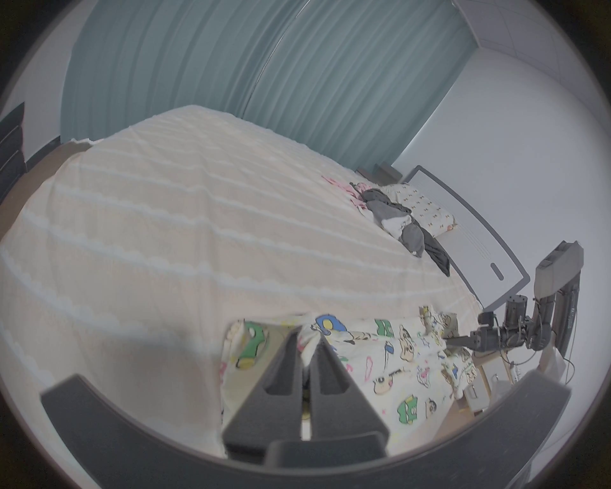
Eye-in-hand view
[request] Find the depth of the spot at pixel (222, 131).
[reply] 515 millimeters
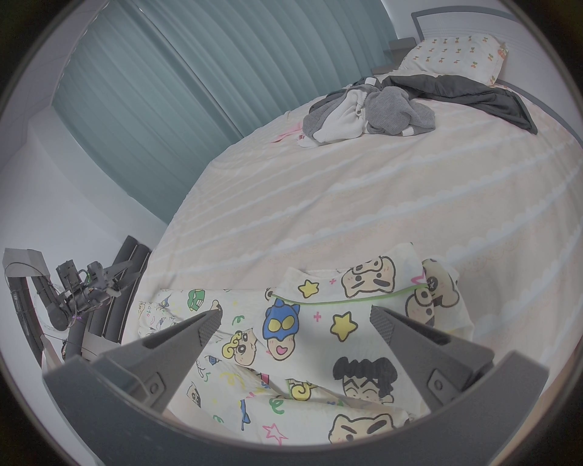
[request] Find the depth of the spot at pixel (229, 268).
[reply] 267 millimeters
